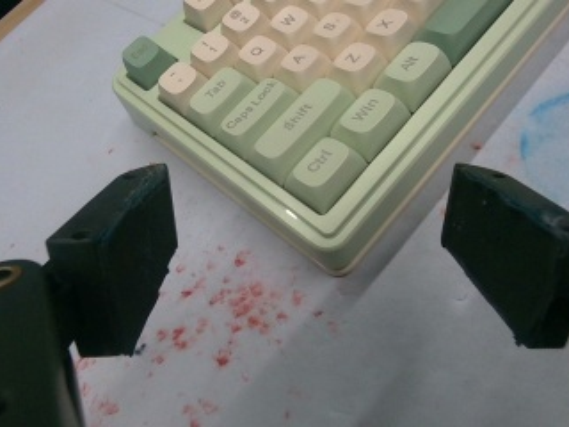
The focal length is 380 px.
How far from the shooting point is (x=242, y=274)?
0.474 ft

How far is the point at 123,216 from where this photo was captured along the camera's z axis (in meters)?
0.079

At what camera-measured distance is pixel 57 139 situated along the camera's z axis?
0.224 meters

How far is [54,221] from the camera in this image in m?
0.192

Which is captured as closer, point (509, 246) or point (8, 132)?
point (509, 246)

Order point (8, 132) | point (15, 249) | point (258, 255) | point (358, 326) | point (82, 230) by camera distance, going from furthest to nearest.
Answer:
point (8, 132)
point (15, 249)
point (258, 255)
point (358, 326)
point (82, 230)

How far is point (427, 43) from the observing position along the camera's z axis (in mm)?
130

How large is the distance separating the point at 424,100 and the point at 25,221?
0.199 m

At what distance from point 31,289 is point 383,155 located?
0.100 m

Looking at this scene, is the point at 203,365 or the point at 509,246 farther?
the point at 203,365

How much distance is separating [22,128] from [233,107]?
0.566ft

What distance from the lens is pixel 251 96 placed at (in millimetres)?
143

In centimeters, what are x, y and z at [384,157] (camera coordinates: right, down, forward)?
(3.2, -1.8, 12.3)

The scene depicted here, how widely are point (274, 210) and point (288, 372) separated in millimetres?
53

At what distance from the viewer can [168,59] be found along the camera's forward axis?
0.557 feet

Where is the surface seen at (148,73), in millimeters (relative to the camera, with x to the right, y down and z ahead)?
(-59, -60, 166)

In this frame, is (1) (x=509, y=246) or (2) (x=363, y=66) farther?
(2) (x=363, y=66)

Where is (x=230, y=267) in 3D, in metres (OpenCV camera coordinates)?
(-0.021, 0.021, 0.148)

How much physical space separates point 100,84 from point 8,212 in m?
0.091

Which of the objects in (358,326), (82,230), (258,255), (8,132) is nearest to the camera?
(82,230)

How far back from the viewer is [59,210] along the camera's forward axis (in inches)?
7.66

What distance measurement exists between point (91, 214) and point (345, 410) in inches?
3.49

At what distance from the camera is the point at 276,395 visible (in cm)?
12.1
